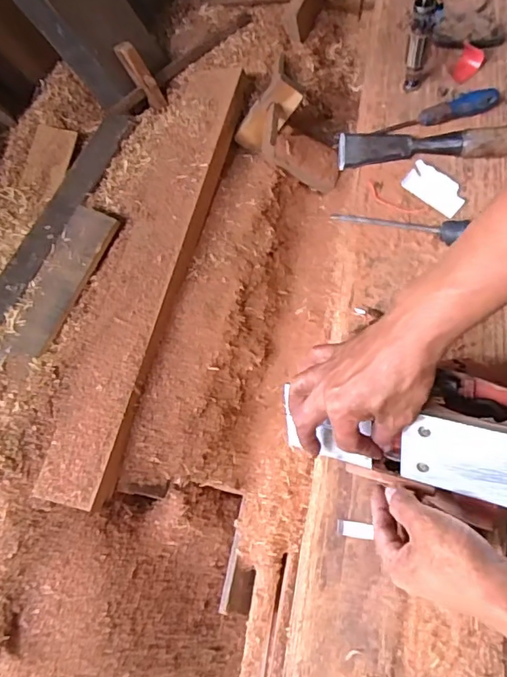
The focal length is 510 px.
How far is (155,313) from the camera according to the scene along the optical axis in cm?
75.8

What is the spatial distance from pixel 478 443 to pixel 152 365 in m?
0.462

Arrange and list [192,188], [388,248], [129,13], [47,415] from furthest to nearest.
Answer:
[129,13]
[192,188]
[47,415]
[388,248]

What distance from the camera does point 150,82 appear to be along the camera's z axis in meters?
0.949

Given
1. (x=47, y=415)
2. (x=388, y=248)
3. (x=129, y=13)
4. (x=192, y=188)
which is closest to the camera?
(x=388, y=248)

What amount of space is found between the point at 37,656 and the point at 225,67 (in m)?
1.031

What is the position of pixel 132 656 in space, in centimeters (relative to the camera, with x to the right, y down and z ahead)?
(-18.2, 47.8, 78.0)

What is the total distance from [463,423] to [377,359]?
9.8 cm

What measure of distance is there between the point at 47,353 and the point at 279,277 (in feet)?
1.282

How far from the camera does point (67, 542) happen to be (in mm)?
761

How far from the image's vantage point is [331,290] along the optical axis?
0.825 metres

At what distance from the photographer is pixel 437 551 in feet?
1.335

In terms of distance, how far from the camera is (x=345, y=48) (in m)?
1.059

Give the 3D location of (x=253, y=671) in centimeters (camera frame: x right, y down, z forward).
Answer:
(0.0, 46.4, 72.6)

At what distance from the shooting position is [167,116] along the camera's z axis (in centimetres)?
92.8

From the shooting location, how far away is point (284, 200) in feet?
2.961

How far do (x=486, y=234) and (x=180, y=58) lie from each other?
2.773ft

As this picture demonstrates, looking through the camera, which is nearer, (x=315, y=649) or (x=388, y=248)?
(x=315, y=649)

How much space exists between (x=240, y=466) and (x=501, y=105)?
2.087 ft

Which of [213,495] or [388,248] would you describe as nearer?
[388,248]

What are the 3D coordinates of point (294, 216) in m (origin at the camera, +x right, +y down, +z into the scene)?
(0.073, -0.216, 0.906)

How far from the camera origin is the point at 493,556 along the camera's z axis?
1.292ft

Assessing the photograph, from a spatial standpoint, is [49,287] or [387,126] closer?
[387,126]
